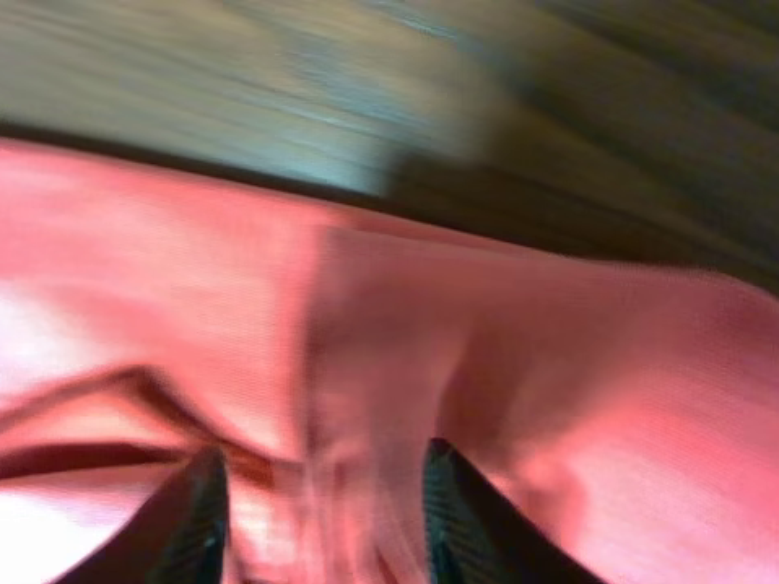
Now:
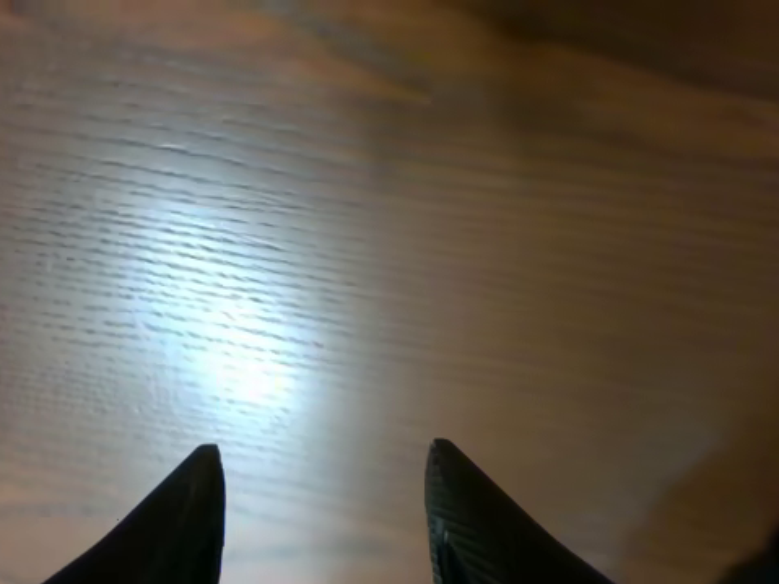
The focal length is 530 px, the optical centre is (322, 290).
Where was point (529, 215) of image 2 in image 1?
out of view
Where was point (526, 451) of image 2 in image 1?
out of view
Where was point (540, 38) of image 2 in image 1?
out of view
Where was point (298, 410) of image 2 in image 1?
out of view
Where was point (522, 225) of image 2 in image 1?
out of view
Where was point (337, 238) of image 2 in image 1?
out of view
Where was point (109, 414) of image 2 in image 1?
out of view
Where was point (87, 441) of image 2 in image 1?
out of view
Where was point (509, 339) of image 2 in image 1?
out of view
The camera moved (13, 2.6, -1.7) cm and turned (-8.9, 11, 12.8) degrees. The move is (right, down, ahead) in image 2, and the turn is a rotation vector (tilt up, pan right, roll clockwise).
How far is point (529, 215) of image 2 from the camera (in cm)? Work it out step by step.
Match in image 1: out of view, so can't triangulate
Depth by eye ≈ 15.4 cm
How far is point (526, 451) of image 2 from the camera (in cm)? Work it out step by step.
Match in image 1: out of view, so can't triangulate
Depth by eye ≈ 19.7 cm
